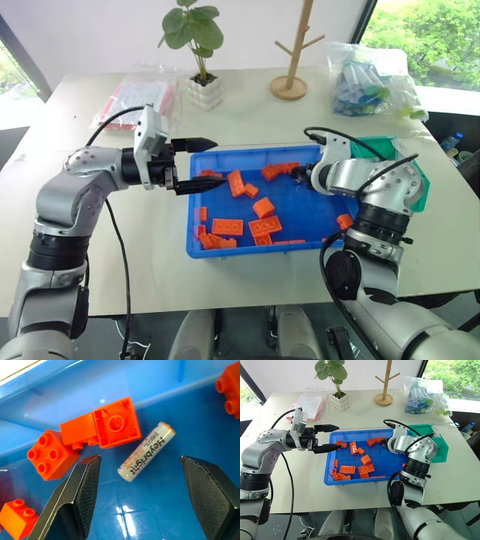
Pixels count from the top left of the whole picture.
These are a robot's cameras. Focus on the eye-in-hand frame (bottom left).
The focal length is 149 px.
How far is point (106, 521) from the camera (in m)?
0.132
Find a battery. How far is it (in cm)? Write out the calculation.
Location: (146, 451)
Endpoints: (122, 477), (170, 425)
Size in the image = sqrt((170 - 122)^2 + (477 - 425)^2) = 71 px
Actual size ≈ 5.2 cm
Depth = focal length * actual size / size in the image = 149 * 5.2 / 71 = 10.9 cm
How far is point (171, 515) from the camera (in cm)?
11.6
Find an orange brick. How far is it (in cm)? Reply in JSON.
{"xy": [116, 422], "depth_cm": 11.1}
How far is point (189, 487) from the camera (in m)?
0.089
